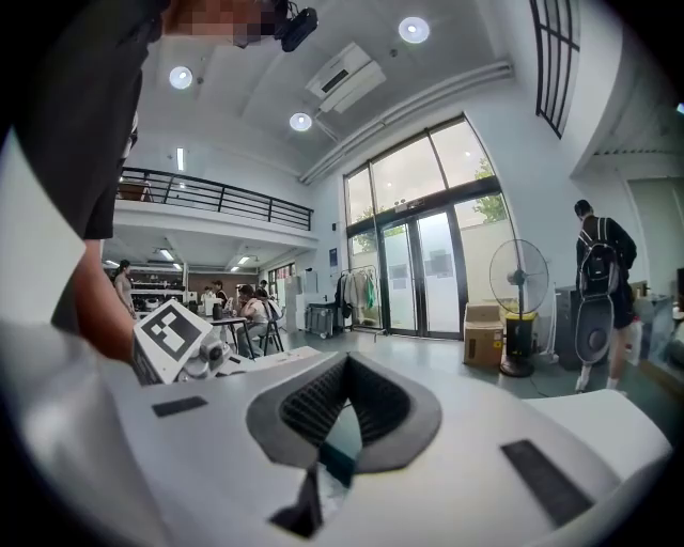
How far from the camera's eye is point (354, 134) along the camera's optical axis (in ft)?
10.726

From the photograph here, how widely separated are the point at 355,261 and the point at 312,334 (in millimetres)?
2110

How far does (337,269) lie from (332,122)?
4.202 metres

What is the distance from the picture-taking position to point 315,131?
3.863 metres

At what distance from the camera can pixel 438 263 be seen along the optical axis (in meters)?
2.748

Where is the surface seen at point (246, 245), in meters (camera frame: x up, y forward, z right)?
(0.751, 4.325, -2.961)

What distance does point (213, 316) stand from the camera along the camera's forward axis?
175.2 centimetres

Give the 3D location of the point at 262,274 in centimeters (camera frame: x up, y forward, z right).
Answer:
(-17.9, 762.3, -423.1)

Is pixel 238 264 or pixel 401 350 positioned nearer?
pixel 401 350

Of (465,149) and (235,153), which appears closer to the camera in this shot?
(465,149)

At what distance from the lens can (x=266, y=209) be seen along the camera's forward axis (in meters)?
3.915

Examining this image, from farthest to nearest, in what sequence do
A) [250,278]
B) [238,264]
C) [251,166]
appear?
[250,278], [238,264], [251,166]

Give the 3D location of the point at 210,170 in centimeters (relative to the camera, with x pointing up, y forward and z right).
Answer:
(251.6, 295.2, -341.8)

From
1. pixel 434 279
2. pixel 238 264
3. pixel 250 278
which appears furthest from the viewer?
pixel 250 278

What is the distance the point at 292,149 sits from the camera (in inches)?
174.43

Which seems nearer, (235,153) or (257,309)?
(257,309)

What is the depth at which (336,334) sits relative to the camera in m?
3.648

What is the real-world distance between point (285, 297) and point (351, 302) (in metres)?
2.669

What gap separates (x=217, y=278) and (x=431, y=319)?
8.563m

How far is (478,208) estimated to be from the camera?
228.2cm

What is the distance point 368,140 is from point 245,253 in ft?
16.376

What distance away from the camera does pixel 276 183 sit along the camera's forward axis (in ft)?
13.830

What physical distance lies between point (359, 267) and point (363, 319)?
1300 millimetres
